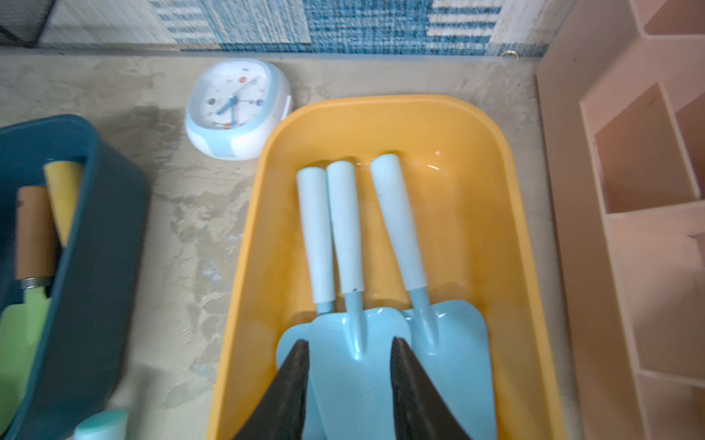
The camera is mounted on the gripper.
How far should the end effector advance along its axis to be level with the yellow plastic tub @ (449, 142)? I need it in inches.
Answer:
around 5.5 in
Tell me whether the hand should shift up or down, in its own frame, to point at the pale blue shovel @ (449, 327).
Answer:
down
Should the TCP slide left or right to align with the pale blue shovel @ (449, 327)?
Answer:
right
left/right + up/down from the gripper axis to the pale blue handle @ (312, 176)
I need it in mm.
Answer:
left 32 mm / up 25 mm
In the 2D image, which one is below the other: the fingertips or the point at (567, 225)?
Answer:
the fingertips
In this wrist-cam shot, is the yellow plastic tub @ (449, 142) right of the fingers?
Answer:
yes
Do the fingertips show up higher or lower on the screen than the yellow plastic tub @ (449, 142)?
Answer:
lower
